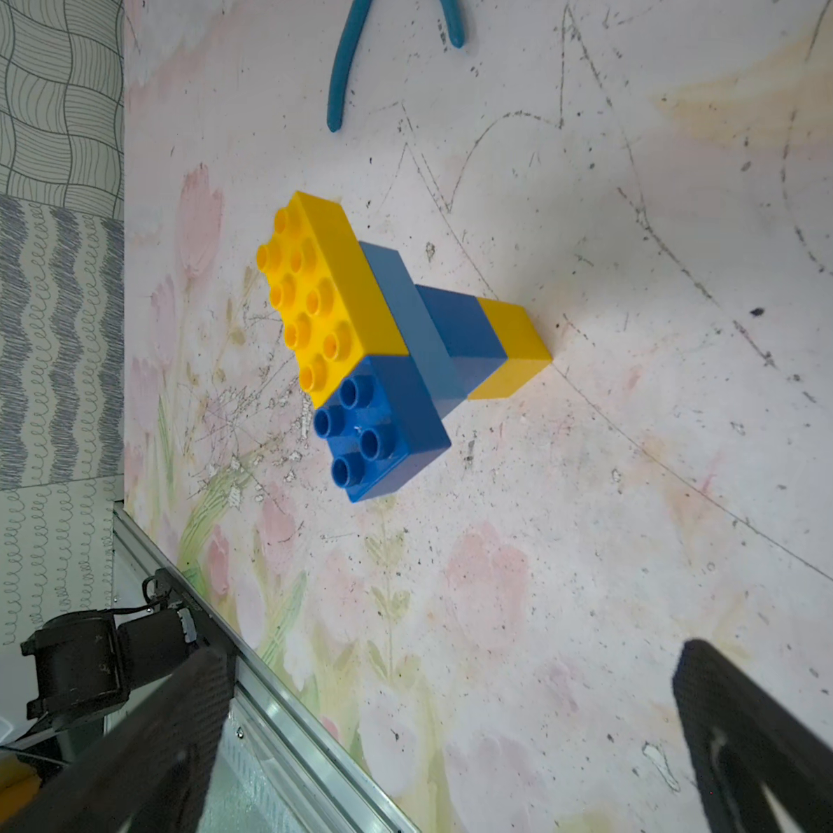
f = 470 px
hmm, the yellow toy brick at (327, 300)... left of my hand or right?
left
How far in front of the end effector tip, along its axis, is the yellow toy brick at (327, 300)? (in inches) No need to be exact.
3
